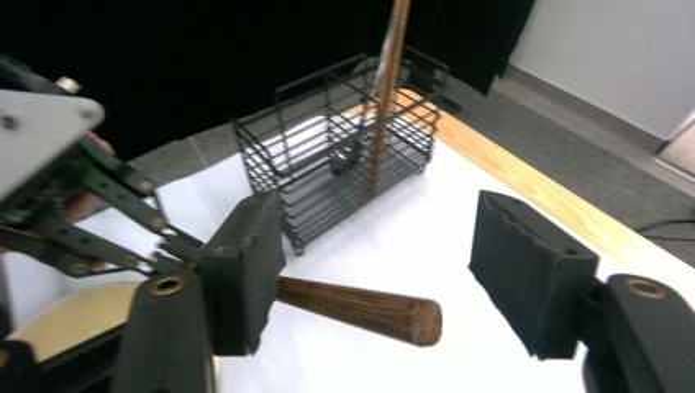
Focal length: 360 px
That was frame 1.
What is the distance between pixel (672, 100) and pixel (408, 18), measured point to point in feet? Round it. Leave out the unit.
3

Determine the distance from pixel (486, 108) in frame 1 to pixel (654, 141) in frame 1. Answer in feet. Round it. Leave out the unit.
2

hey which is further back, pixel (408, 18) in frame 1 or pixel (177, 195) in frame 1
pixel (408, 18) in frame 1

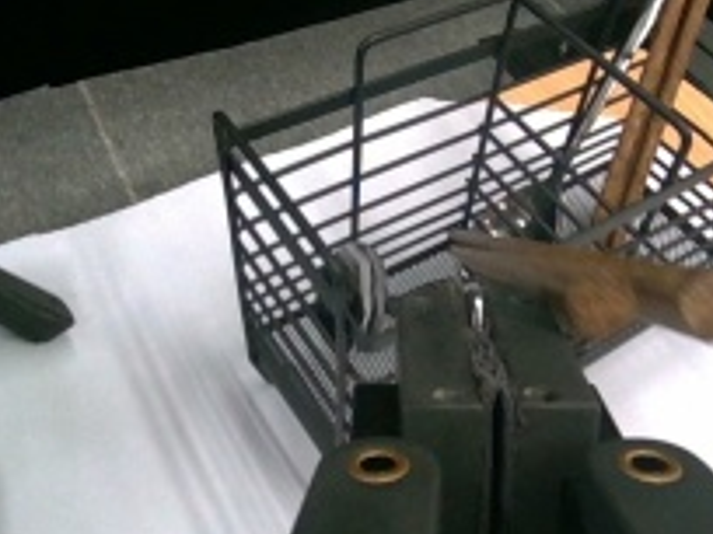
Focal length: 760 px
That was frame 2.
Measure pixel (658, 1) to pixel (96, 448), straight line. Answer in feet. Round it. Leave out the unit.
1

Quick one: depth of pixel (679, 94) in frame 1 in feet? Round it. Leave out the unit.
4

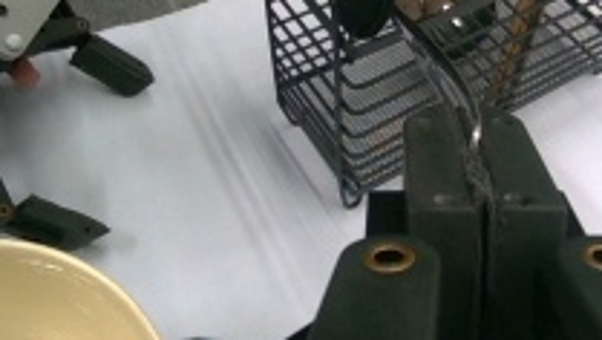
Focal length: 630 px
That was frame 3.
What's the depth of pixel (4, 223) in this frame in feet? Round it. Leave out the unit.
1

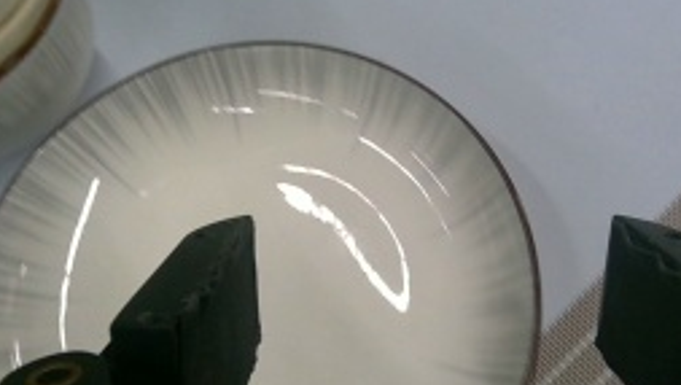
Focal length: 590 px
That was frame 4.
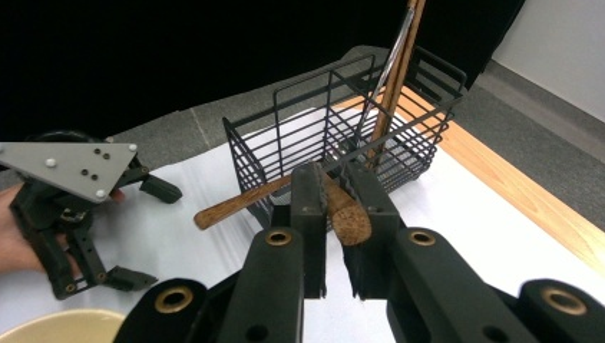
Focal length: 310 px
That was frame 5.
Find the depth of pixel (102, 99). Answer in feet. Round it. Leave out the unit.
4

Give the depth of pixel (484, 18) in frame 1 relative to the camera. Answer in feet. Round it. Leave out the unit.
4

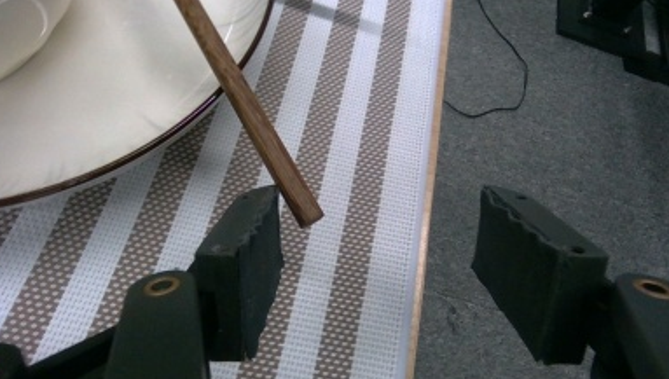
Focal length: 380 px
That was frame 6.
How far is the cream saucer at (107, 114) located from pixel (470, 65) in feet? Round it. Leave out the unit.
3

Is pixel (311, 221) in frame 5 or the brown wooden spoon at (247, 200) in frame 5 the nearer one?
pixel (311, 221) in frame 5

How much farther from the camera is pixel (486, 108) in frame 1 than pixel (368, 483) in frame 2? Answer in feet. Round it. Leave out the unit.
5

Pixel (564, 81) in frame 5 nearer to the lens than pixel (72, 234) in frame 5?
no

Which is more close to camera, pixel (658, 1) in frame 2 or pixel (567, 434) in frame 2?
pixel (567, 434) in frame 2

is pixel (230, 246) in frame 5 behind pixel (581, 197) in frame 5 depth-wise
no

